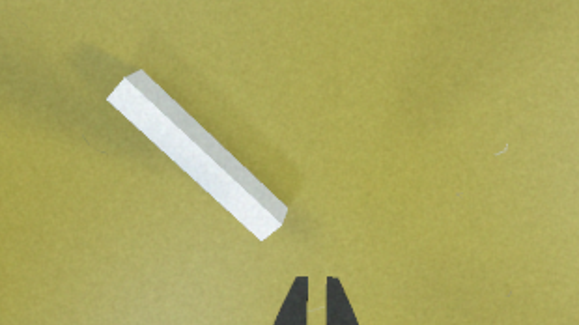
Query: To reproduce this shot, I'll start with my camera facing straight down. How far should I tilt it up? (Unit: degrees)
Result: 27 deg
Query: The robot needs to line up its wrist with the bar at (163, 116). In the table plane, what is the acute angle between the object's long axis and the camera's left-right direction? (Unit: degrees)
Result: 44 deg
